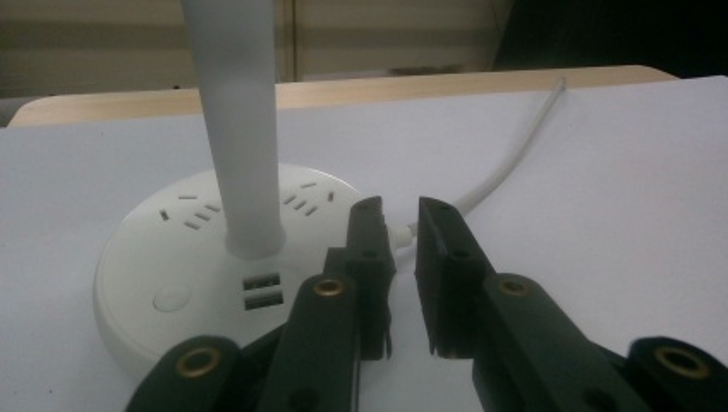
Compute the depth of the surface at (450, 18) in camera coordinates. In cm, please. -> 140
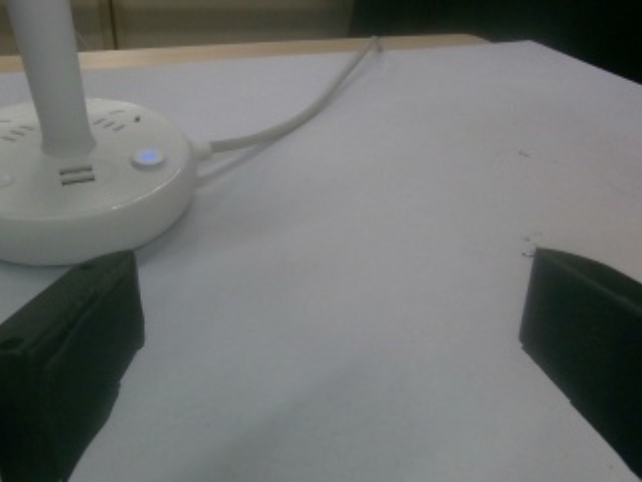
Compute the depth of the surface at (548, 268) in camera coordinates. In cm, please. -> 8
